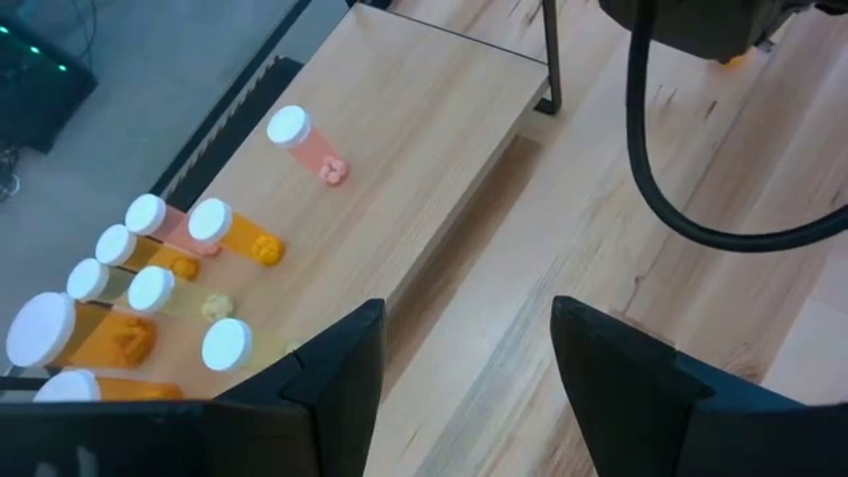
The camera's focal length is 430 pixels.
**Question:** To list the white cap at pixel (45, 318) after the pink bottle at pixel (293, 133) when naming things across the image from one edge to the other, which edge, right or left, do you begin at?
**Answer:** right

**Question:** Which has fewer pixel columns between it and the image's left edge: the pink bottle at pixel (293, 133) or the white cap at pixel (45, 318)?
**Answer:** the white cap

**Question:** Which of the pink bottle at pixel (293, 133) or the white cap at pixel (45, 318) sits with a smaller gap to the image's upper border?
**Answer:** the pink bottle

